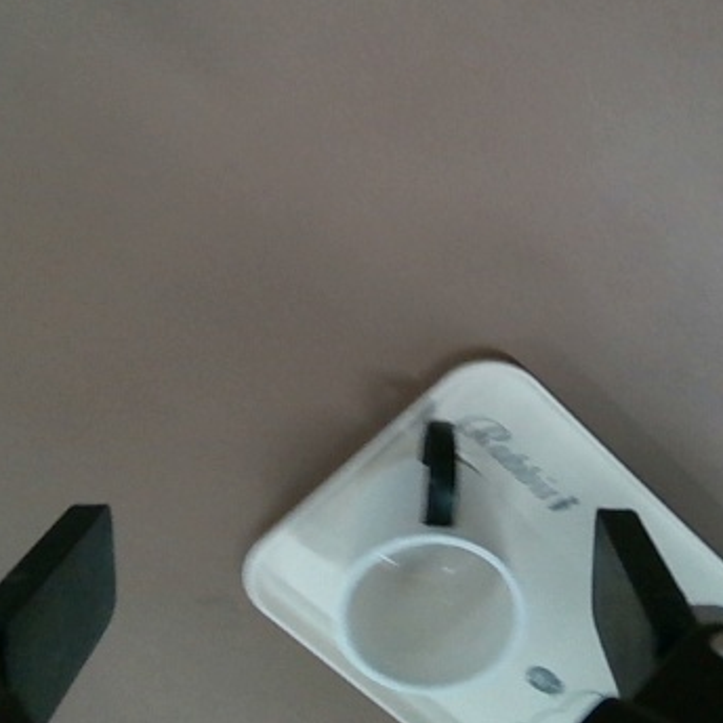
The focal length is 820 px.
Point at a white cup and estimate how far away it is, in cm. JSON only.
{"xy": [431, 614], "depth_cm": 44.4}
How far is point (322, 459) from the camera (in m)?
0.474
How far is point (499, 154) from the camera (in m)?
0.425
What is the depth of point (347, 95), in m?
0.417
